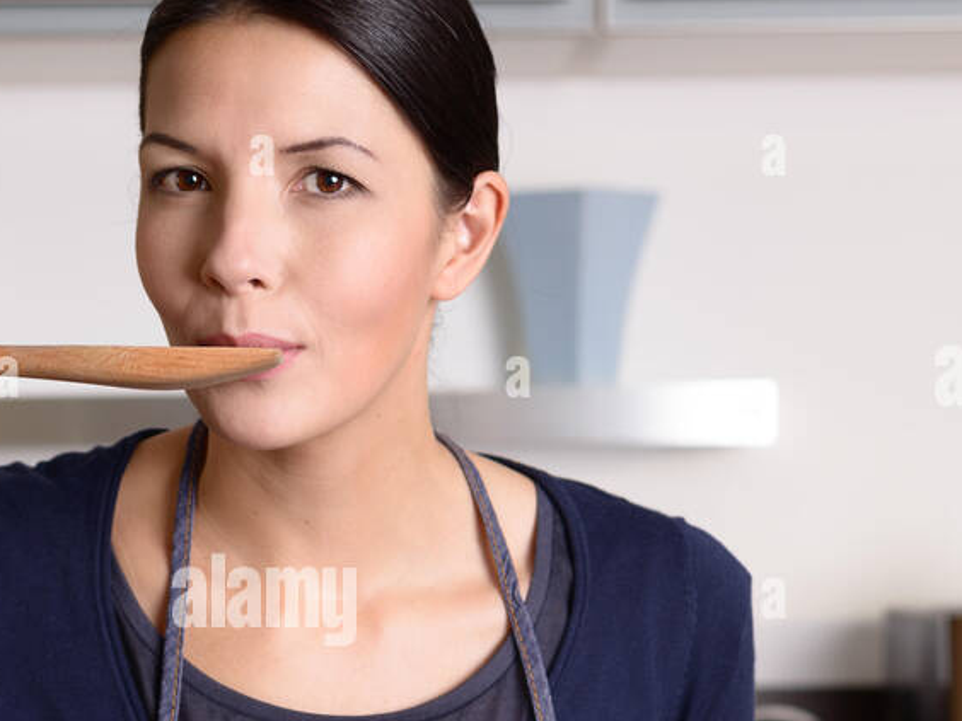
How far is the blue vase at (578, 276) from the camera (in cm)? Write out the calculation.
Opposite edges: (577, 189), (577, 387)
Real size: about 23.3 cm
Size in the image = 387 - 189 = 198 px
Focal length: about 2260 px
Depth = focal length * real size / size in the image = 2260 * 23.3 / 198 = 265.9 cm
